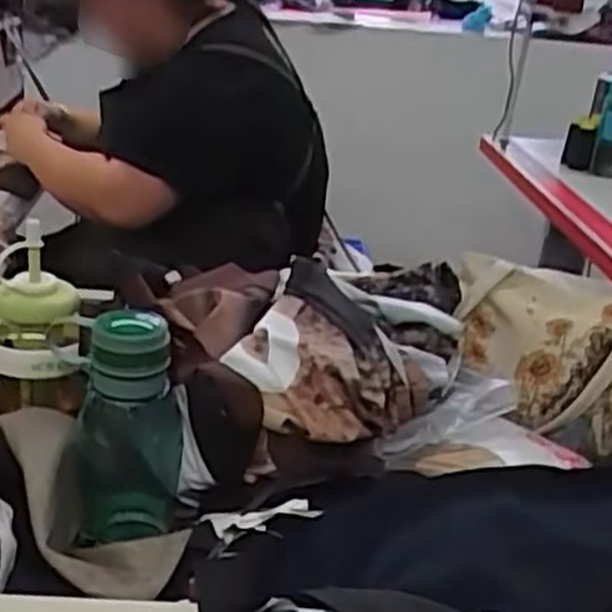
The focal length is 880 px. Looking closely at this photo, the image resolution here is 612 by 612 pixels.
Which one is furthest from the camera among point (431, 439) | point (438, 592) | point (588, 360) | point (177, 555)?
point (588, 360)

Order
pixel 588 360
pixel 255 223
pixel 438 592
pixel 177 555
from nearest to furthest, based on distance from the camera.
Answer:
1. pixel 438 592
2. pixel 177 555
3. pixel 588 360
4. pixel 255 223

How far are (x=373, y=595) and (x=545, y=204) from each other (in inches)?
58.03

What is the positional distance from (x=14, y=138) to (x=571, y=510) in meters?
1.12

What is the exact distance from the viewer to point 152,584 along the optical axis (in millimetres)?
669

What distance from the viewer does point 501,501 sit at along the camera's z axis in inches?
23.52

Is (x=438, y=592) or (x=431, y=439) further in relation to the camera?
(x=431, y=439)

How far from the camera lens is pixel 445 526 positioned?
0.58 meters

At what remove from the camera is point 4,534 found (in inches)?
27.35

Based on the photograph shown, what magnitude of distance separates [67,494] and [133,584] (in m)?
0.13

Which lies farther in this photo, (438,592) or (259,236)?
(259,236)

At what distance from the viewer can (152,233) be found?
1.25 m

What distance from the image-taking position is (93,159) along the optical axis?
1273 mm

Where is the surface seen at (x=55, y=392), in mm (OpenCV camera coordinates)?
(-245, 84, 844)

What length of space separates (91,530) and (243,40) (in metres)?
0.79

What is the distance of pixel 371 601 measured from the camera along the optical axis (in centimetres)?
53.3

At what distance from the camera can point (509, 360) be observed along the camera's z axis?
95.3cm

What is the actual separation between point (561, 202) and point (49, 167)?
1010 millimetres

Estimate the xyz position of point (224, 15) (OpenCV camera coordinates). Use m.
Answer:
(-0.126, -0.442, 1.380)

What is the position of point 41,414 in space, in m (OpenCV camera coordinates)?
(-0.237, 0.097, 0.771)

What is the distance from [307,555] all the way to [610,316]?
513 millimetres

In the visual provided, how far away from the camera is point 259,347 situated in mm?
765

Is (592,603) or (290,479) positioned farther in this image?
(290,479)
